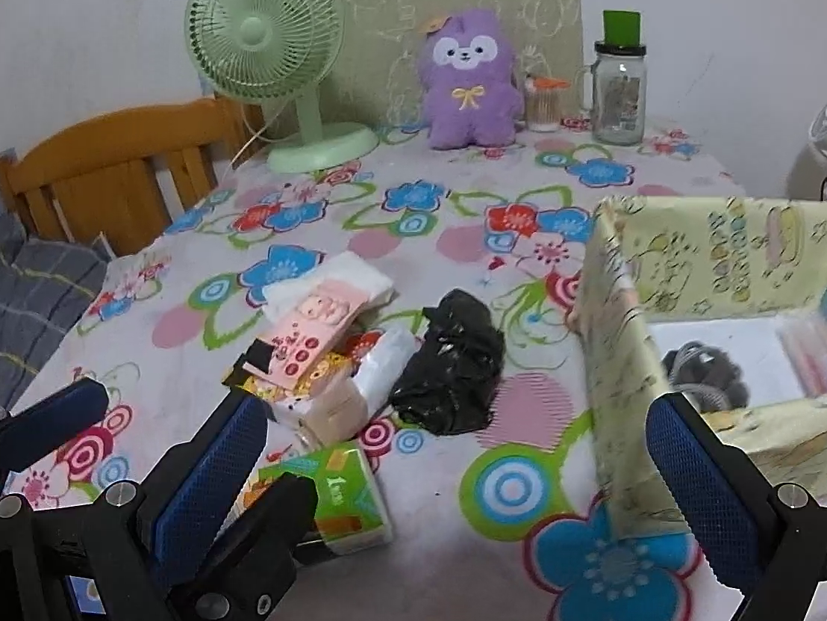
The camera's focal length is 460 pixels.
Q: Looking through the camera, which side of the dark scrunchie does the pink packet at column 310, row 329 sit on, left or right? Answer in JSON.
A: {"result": "left"}
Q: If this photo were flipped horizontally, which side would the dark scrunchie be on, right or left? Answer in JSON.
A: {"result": "left"}
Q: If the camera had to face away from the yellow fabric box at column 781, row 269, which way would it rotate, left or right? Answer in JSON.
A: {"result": "left"}
